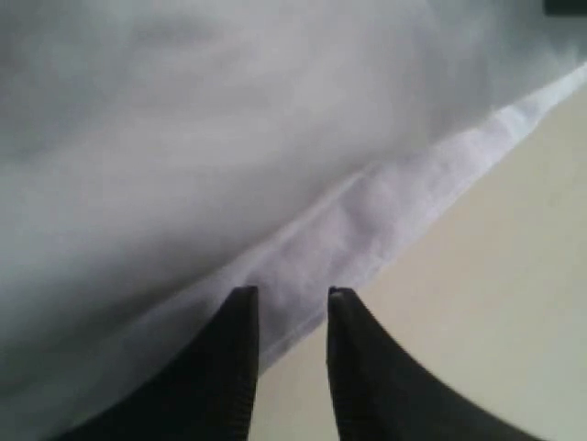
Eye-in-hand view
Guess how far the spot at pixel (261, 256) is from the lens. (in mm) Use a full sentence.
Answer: The spot at pixel (261, 256) lies at roughly 141 mm from the camera.
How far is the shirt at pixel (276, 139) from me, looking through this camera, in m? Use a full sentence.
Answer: From where the picture was taken, the shirt at pixel (276, 139) is about 0.136 m away.
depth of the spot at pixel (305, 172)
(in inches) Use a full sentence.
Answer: Seen from the camera, the spot at pixel (305, 172) lies at a depth of 5.7 in.
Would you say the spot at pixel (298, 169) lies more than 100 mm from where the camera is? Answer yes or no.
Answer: yes
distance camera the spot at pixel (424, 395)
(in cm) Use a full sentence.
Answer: The spot at pixel (424, 395) has a depth from the camera of 7.0 cm.
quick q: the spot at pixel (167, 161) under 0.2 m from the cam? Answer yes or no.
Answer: yes
